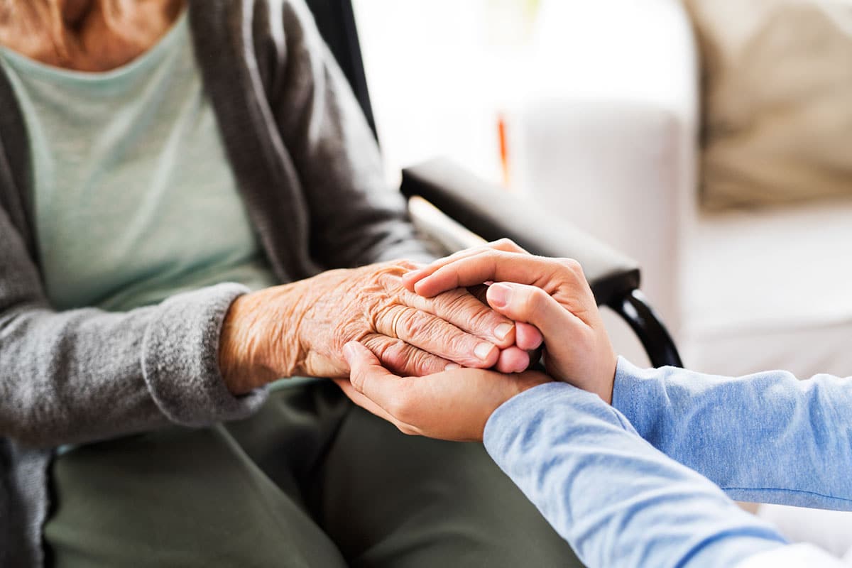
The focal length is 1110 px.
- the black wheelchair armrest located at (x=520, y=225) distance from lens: 80.1 cm.
